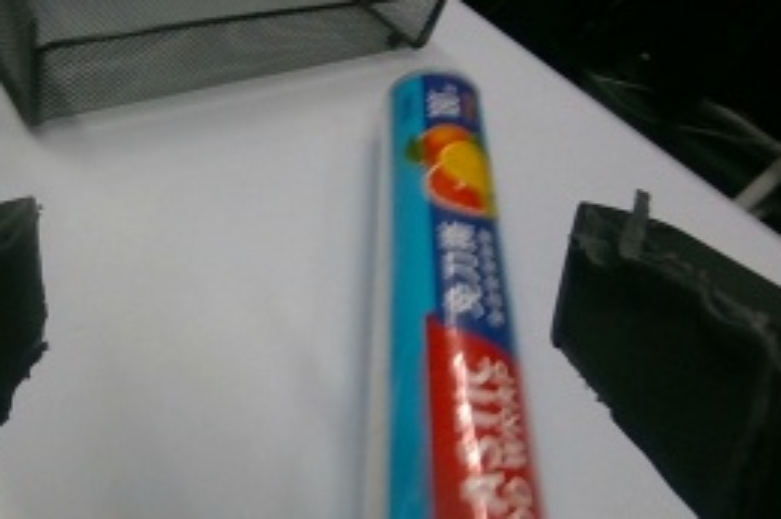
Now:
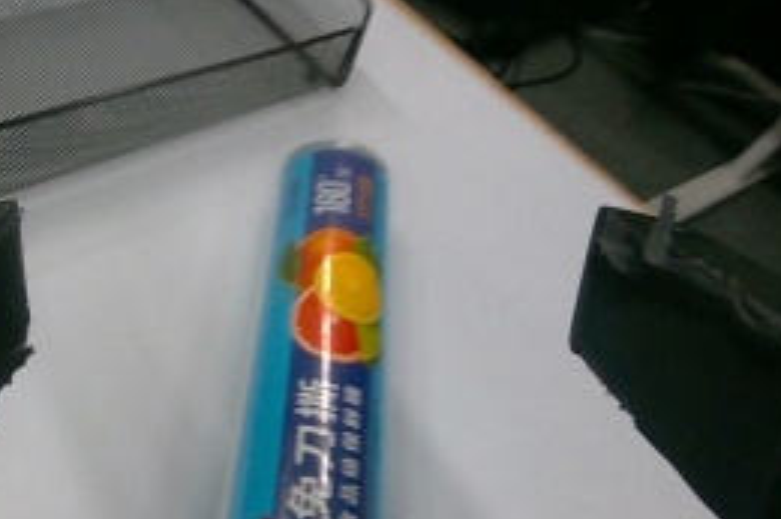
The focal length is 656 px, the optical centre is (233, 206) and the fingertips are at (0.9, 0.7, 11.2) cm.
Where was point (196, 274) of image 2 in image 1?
[314, 177]
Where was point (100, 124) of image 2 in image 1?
[216, 46]
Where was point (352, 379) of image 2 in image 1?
[484, 225]
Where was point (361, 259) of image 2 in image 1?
[476, 148]
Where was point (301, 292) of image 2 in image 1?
[429, 168]
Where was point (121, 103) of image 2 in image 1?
[233, 29]
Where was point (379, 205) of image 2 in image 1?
[481, 121]
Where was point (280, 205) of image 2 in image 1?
[394, 115]
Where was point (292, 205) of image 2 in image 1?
[407, 112]
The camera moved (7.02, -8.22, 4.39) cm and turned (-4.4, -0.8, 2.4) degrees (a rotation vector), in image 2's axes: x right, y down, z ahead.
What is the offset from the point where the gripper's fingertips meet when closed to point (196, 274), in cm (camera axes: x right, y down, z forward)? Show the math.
Same point in image 1: (314, 177)
Lens distortion: small
Without the rotation = (314, 177) rotated by (4.4, 0.8, -2.4) degrees = (322, 123)
Disparity in y = 123 - 274 = -151 px
Pixels from centre = 123 - 206 = -83 px
Depth = (focal length × move down - pixels from centre × move ahead) / disparity = (656 × (-8.22) - (-83) × 4.39) / (-151) = (-5392.32 - (-364.37)) / (-151) = -5027.95 / (-151) = 33.3 cm
Right of the camera = (x - centre x) × depth / focal length = (196 - 233) × 33.3 / 656 = -1.9 cm
Down from the camera = (y - centre y) × depth / focal length = (274 - 206) × 33.3 / 656 = 3.5 cm
Offset = (right, down, depth) - fingertips = (-1.9, 3.5, 33.3) - (0.9, 0.7, 11.2) = (-2.8, 2.8, 22.1) cm
Is that point where the fingertips would close? no
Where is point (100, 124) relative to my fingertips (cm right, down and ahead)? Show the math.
Same point in image 1: (216, 46)
Lens distortion: small
Without the rotation = (216, 46) rotated by (4.4, 0.8, -2.4) degrees = (217, -8)
Disparity in y = -8 - 124 = -132 px
Pixels from centre = -8 - 206 = -214 px
Depth = (focal length × move down - pixels from centre × move ahead) / disparity = (656 × (-8.22) - (-214) × 4.39) / (-132) = (-5392.32 - (-939.46)) / (-132) = -4452.86 / (-132) = 33.7 cm
Right of the camera = (x - centre x) × depth / focal length = (100 - 233) × 33.7 / 656 = -6.8 cm
Down from the camera = (y - centre y) × depth / focal length = (124 - 206) × 33.7 / 656 = -4.2 cm
Offset = (right, down, depth) - fingertips = (-6.8, -4.2, 33.7) - (0.9, 0.7, 11.2) = (-7.7, -4.9, 22.5) cm
Is that point where the fingertips would close? no
